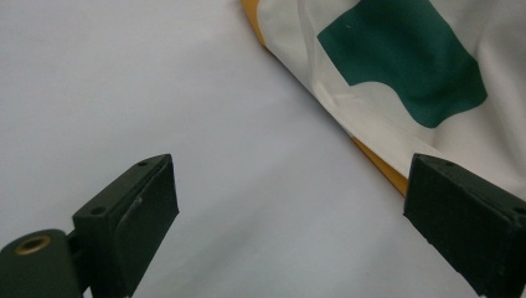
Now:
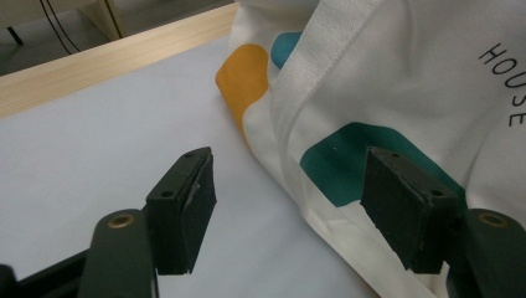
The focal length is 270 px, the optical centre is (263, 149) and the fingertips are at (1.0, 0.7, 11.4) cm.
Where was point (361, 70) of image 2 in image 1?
out of view
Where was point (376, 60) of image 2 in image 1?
out of view
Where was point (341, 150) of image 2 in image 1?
[356, 28]
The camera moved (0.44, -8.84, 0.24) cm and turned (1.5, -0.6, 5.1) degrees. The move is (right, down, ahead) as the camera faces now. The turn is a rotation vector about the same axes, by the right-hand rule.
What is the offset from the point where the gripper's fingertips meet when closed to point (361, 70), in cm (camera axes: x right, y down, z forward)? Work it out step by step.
Same point in image 1: out of view, so can't triangulate
Estimated depth ≈ 15.4 cm
Right of the camera = (x − centre x) × depth ÷ focal length = (361 − 263) × 15.4 ÷ 270 = 5.6 cm
Down from the camera = (y − centre y) × depth ÷ focal length = (70 − 149) × 15.4 ÷ 270 = -4.5 cm
Offset = (right, down, depth) − fingertips = (5.6, -4.5, 15.4) − (1.0, 0.7, 11.4) = (4.6, -5.2, 4.0) cm
Between the fingers? no
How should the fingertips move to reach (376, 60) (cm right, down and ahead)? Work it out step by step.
Same point in image 1: out of view, so can't triangulate
Estimated depth ≈ 14.8 cm
Right of the camera = (x − centre x) × depth ÷ focal length = (376 − 263) × 14.8 ÷ 270 = 6.2 cm
Down from the camera = (y − centre y) × depth ÷ focal length = (60 − 149) × 14.8 ÷ 270 = -4.9 cm
Offset = (right, down, depth) − fingertips = (6.2, -4.9, 14.8) − (1.0, 0.7, 11.4) = (5.2, -5.6, 3.4) cm
Between the fingers? no
